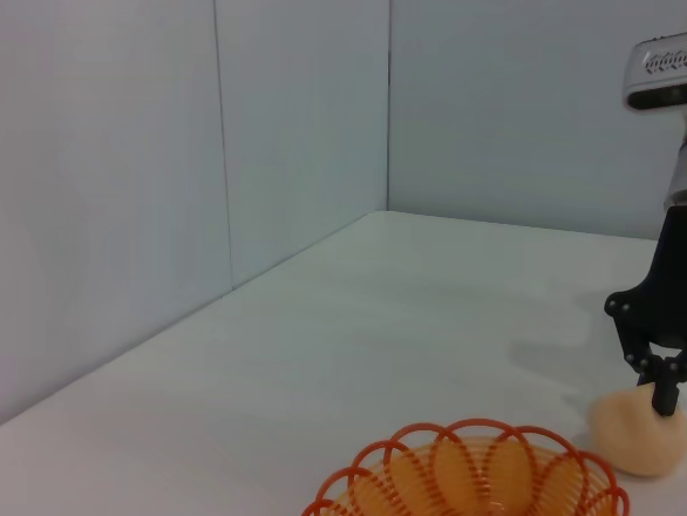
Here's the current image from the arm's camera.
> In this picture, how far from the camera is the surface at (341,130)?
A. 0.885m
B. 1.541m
A
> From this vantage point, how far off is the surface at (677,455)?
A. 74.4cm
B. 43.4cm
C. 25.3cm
B
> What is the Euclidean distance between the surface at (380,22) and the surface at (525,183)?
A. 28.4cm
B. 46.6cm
A
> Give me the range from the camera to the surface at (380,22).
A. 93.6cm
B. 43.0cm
A
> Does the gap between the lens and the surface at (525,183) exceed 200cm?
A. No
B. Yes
A
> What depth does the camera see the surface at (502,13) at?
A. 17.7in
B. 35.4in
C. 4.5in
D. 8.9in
B
